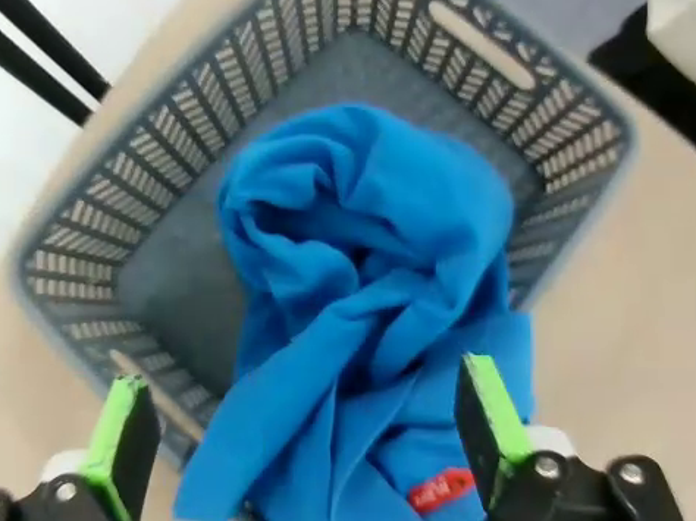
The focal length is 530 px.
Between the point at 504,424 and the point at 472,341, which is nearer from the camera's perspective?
the point at 504,424

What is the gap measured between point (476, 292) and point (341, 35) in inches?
9.88

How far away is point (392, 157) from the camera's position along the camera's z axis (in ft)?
0.850

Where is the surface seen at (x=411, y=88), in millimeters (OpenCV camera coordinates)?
(50, -133, 399)

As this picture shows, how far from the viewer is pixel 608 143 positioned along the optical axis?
0.970 ft

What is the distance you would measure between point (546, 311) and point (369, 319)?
184mm

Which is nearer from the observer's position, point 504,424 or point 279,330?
point 504,424

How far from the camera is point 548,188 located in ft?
1.256

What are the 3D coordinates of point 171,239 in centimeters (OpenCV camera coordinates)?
(-13.1, -1.5, 38.2)

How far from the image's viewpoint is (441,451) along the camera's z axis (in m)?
0.242

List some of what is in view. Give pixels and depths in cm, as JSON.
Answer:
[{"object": "bright blue garment", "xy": [356, 325], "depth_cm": 26.1}, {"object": "small red label", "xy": [442, 489], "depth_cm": 23.9}, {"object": "grey basket", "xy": [554, 103], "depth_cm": 31.5}]

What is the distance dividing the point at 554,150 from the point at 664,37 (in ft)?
1.017

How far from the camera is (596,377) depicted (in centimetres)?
37.9

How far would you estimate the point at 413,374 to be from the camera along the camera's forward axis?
26.2 cm

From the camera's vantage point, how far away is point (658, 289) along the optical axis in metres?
0.388

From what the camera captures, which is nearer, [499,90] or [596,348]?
[499,90]

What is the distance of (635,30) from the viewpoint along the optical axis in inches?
23.95

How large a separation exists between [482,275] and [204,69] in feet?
0.633
